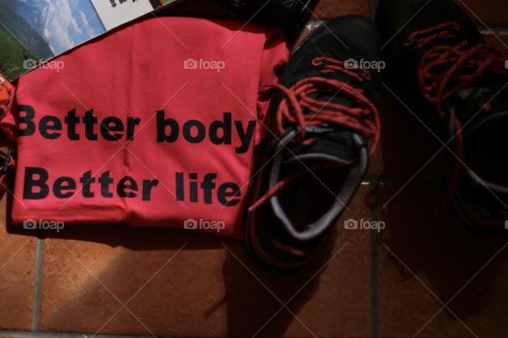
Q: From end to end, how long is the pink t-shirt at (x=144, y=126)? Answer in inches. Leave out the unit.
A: 11.7
